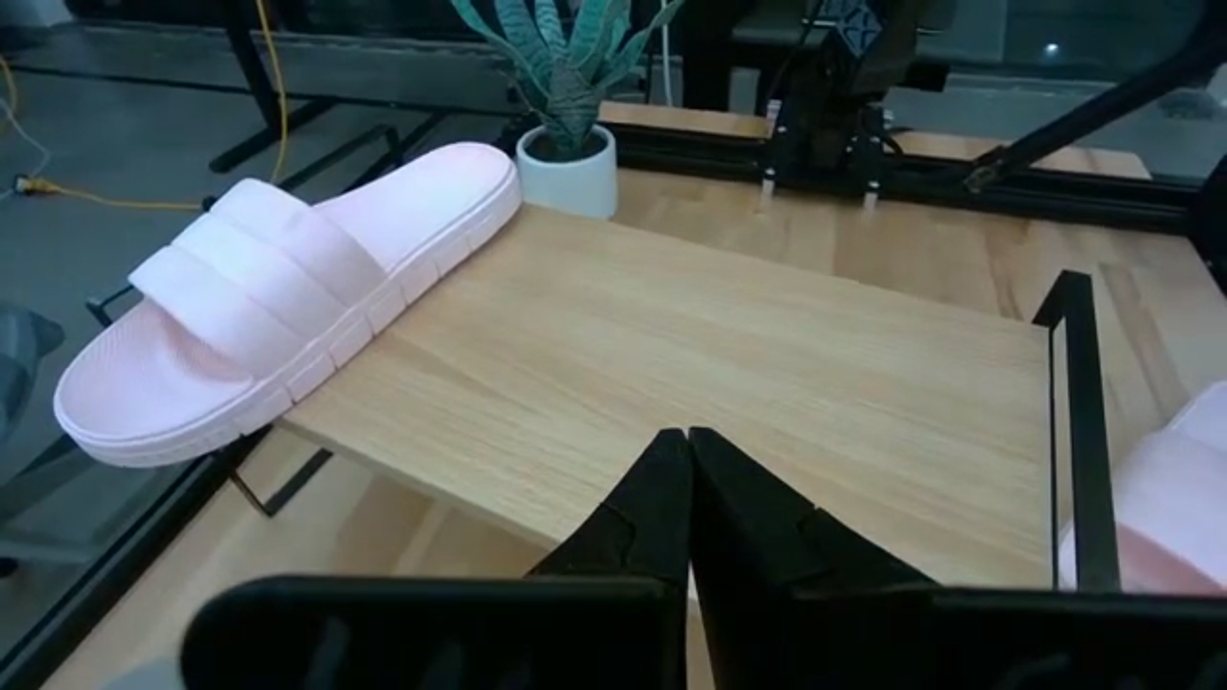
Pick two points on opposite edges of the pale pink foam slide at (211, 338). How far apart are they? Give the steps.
Physical size ~ 23.1 cm
Edges: (82, 447), (444, 145)
Size in the image = sqrt((444 - 82)**2 + (447 - 145)**2) = 471 px
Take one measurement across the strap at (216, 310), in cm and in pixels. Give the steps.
Physical size ~ 2.6 cm
Edges: (196, 336), (236, 286)
Size in the image = sqrt((236 - 196)**2 + (336 - 286)**2) = 64 px
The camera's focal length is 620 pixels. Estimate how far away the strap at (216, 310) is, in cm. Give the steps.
Distance from the camera = focal length * physical size / size in the image = 620 * 2.6 / 64 = 25.2 cm
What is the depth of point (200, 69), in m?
3.678
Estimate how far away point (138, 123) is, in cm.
315.9
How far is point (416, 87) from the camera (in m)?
3.375
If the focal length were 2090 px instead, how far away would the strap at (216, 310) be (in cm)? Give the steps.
Distance from the camera = focal length * physical size / size in the image = 2090 * 2.6 / 64 = 84.9 cm
